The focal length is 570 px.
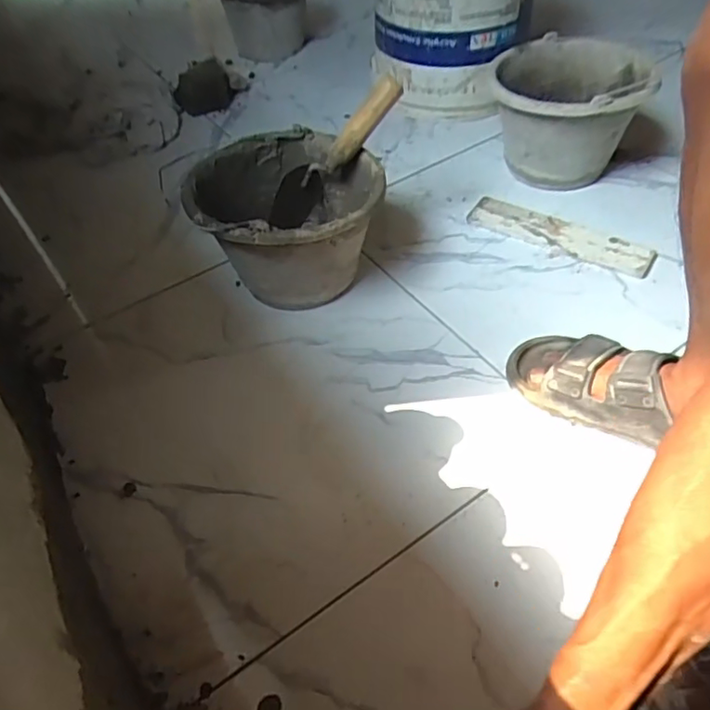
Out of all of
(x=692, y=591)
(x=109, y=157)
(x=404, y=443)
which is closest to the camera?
(x=692, y=591)

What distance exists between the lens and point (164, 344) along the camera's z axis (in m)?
0.745

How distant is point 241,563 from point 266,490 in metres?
0.080

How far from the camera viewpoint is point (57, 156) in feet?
3.646

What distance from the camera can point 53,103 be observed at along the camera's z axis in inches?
51.25

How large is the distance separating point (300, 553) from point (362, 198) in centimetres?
45.9

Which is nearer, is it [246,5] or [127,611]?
[127,611]

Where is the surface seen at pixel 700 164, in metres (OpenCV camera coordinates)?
(0.222, -0.123, 0.368)

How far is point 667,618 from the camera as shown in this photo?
0.306 meters

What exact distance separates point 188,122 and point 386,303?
0.635 m

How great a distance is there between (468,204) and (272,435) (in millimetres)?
510

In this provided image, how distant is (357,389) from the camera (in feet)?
2.245

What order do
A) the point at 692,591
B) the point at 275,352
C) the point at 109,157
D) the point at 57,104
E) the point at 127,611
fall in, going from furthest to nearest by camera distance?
1. the point at 57,104
2. the point at 109,157
3. the point at 275,352
4. the point at 127,611
5. the point at 692,591

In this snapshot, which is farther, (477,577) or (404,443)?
(404,443)

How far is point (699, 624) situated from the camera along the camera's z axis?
1.015ft

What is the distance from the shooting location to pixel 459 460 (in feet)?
2.028

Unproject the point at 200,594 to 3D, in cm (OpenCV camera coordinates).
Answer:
(-14.6, 22.6, 54.2)

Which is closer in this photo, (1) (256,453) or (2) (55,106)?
(1) (256,453)

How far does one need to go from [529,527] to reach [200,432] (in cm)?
37.3

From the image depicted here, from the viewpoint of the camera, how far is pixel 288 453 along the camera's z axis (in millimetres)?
640

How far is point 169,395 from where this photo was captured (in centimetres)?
69.5

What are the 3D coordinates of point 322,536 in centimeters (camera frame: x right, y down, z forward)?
(-3.2, 18.1, 56.9)

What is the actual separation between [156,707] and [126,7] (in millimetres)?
1697
